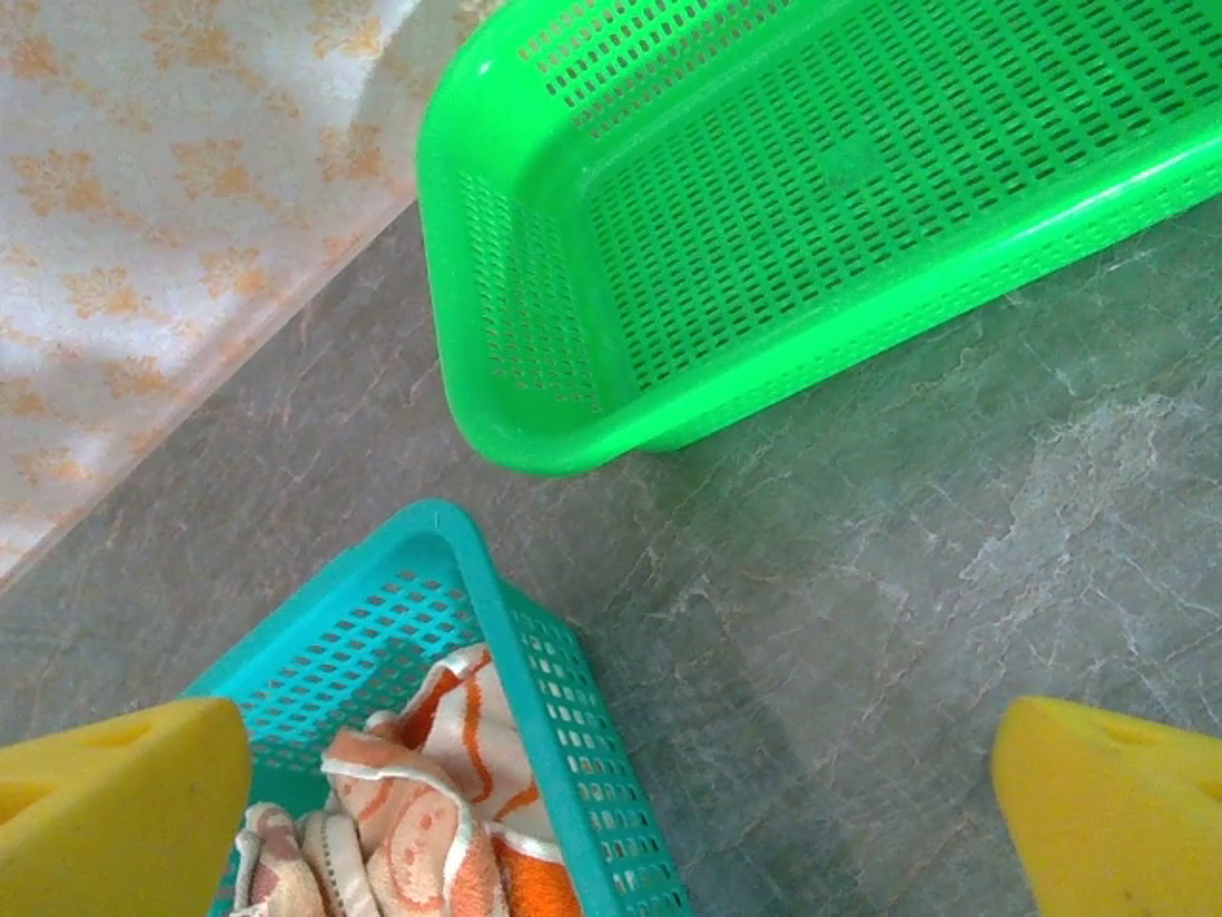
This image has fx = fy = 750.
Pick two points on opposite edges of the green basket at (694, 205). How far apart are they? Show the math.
Physical span ≈ 29.7 cm
Edge pixels: (426, 235), (1125, 235)
Span in the image = 1125 − 426 = 699 px
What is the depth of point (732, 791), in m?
0.310
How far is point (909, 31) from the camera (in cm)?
36.3
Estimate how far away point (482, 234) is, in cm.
37.7
